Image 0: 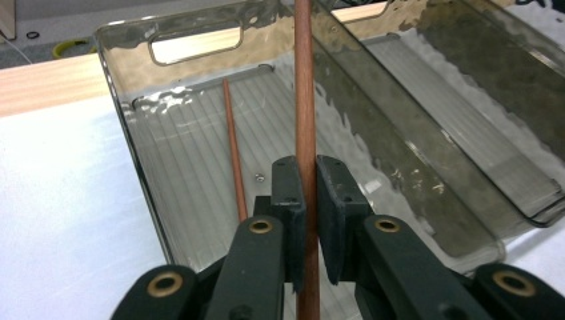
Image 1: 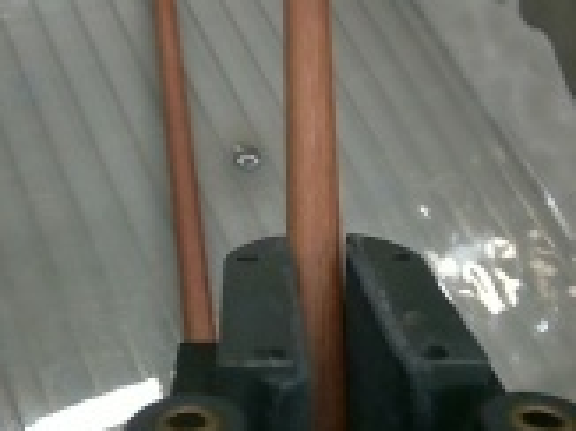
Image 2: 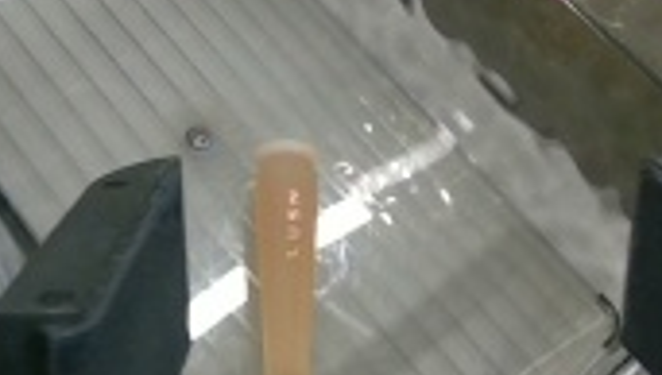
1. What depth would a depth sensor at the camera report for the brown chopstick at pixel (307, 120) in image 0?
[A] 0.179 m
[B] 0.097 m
[B]
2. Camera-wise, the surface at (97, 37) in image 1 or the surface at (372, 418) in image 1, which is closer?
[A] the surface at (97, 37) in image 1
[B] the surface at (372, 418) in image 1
[B]
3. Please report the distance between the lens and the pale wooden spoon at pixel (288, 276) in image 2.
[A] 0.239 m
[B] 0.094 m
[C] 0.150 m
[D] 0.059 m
[A]
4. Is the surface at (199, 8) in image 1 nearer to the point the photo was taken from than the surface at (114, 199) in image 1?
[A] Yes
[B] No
[B]
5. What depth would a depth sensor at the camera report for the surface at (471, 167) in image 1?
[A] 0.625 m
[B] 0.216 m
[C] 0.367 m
[B]
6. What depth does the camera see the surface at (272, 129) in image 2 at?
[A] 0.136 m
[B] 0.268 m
[B]
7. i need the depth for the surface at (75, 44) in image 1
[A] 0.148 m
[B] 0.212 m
[B]
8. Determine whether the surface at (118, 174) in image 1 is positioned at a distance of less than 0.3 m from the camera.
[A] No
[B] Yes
[B]
